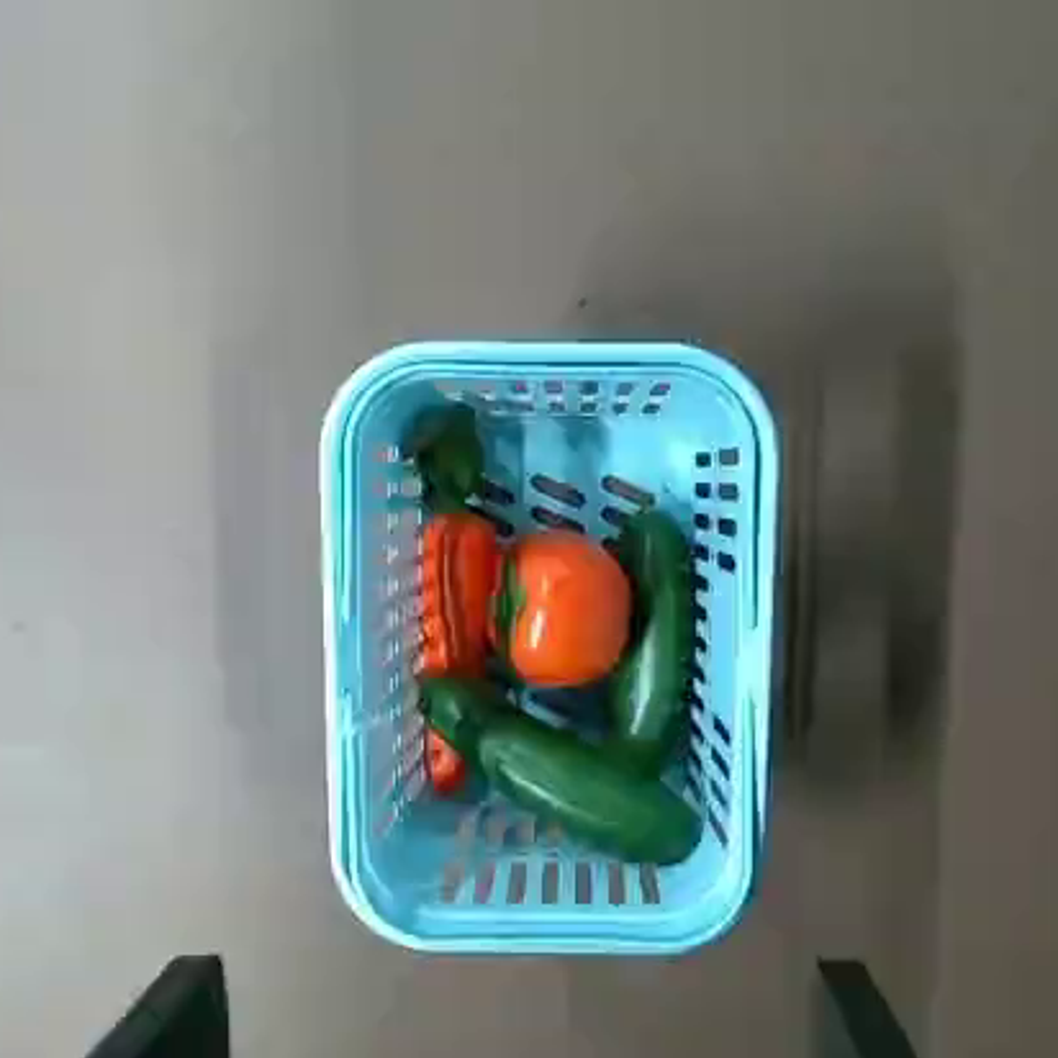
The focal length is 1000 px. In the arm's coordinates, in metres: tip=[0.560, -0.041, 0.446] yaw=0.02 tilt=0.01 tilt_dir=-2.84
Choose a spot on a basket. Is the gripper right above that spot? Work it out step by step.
Basket: at (597, 430)
Where the gripper would land: (571, 646)
Error right in the picture ≈ 0.014 m
Error up in the picture ≈ 0.115 m
Picture right, in the arm's axes = (cos(yaw), sin(yaw)) = (cos(0.02), sin(0.02)) = (1.000, 0.020)
Picture up, in the arm's axes = (-sin(yaw), cos(yaw)) = (-0.020, 1.000)
Move = error right × picture right + error up × picture up = 0.014 × (1.000, 0.020) + 0.115 × (-0.020, 1.000) = (0.012, 0.115) m
New position = tip + move = (0.560, -0.041) + (0.012, 0.115) = (0.572, 0.074) m
Distance to move = √(0.012² + 0.115²) = 0.116 m
Lined up (within 0.02 m)? 0.116 ≥ 0.02, so no
